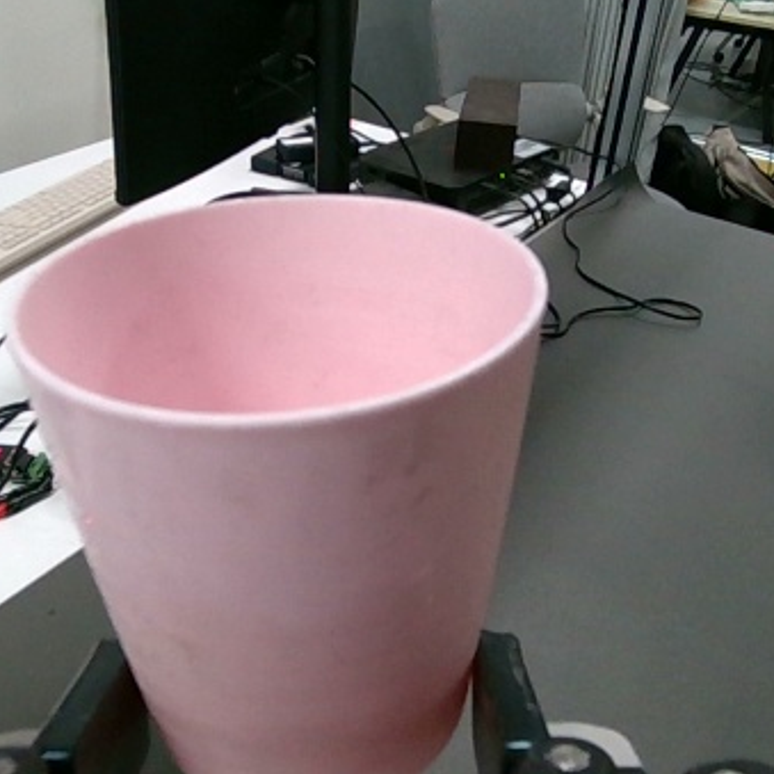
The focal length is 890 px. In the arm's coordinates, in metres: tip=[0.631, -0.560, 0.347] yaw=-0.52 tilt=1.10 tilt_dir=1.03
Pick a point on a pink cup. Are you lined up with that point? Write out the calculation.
Pink cup: at (279, 387)
Spot straight below the gripper: below the image
Offset right in the image: about -0.008 m
Offset up in the image: about 0.031 m
Image right, in the arm's axes = (cos(yaw), sin(yaw)) = (cos(-0.52), sin(-0.52)) = (0.868, -0.497)
Image up, in the arm's axes = (-sin(yaw), cos(yaw)) = (0.497, 0.868)
Move = offset right * image right + offset up * image up = -0.008 * (0.868, -0.497) + 0.031 * (0.497, 0.868) = (0.008, 0.031) m
New position = tip + move = (0.631, -0.560) + (0.008, 0.031) = (0.639, -0.529) m
Length of the move = sqrt(0.008^2 + 0.031^2) = 0.032 m
Lined up (within 0.02 m)? 0.032 >= 0.02, so no
